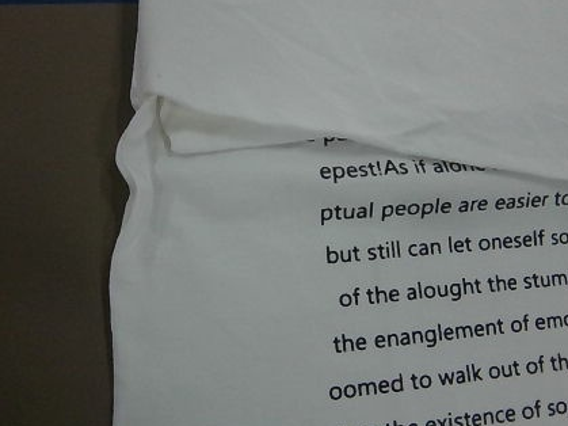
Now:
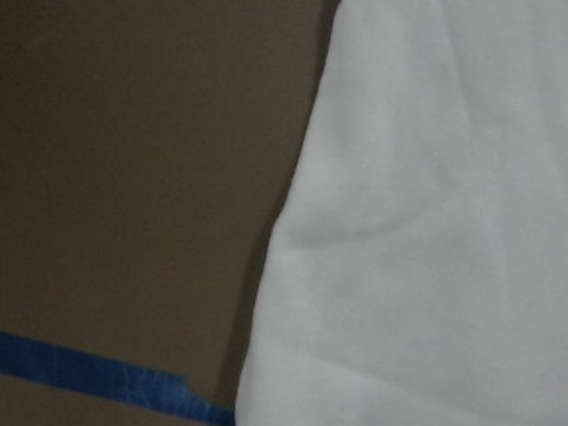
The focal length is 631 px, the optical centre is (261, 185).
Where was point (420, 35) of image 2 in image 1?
out of view
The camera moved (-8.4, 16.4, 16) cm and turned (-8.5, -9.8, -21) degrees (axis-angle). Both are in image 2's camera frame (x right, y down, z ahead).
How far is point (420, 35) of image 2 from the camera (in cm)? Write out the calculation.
Match in image 1: out of view, so can't triangulate
Estimated depth ~ 15.4 cm
